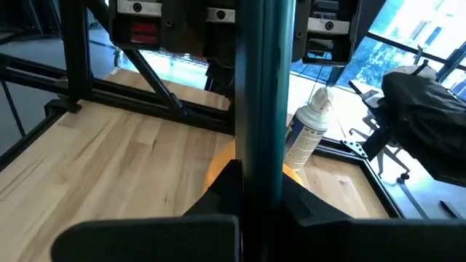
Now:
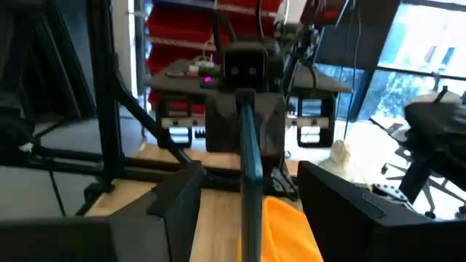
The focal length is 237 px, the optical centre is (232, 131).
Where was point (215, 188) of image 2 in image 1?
[188, 124]
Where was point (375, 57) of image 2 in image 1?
[367, 22]
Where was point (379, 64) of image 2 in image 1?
[370, 31]
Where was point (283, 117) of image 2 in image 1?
moved
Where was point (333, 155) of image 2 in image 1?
[313, 102]
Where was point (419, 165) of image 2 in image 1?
[383, 131]
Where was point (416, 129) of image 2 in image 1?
[389, 97]
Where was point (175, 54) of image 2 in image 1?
out of view
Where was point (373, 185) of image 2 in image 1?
[340, 141]
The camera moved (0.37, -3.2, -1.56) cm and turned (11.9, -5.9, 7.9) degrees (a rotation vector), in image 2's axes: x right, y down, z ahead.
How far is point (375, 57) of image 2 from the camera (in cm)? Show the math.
Match in image 1: (367, 22)
Lens distortion: small
Corrected for the turn = (367, 22) rotated by (-11.9, 5.9, -7.9) degrees = (376, 54)
Disparity in y = 54 - 57 = -3 px, too small to triangulate
Depth ≈ 334.1 cm
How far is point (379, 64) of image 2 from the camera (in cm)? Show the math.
Match in image 1: (370, 31)
Lens distortion: small
Corrected for the turn = (370, 31) rotated by (-11.9, 5.9, -7.9) degrees = (381, 62)
Disparity in x = 381 - 379 = 2 px, too small to triangulate
Depth ≈ 346.0 cm
